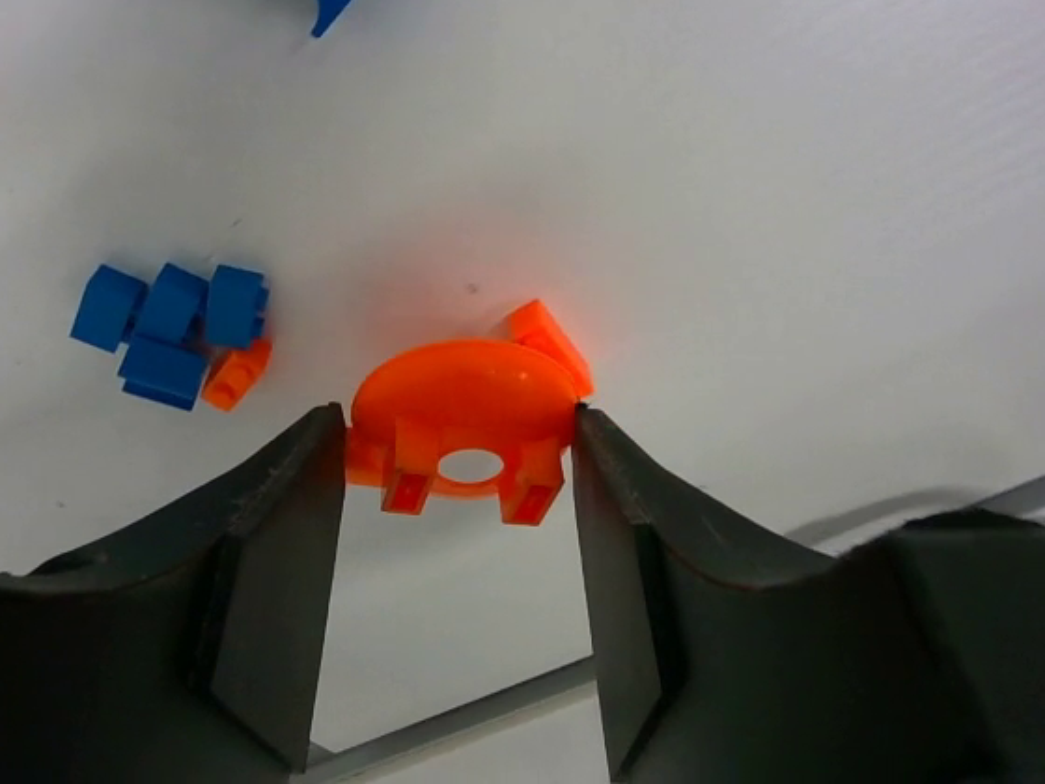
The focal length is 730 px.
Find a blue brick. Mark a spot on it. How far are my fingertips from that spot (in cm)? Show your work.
Where the fingertips would meet: pixel (459, 428), depth ≈ 14.9 cm
Blue brick: pixel (114, 297), depth ≈ 15.0 cm
Forward = object depth - fingertip depth = 15.0 - 14.9 = 0.1 cm
Right of the fingertips ≈ -7.1 cm
Down from the fingertips ≈ -2.7 cm
Total distance = √(forward² + right² + down²) = √(0.1² + (-7.1)² + (-2.7)²) = 7.6 cm
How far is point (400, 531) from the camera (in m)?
0.206
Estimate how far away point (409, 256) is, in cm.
15.4
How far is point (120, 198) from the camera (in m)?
0.144
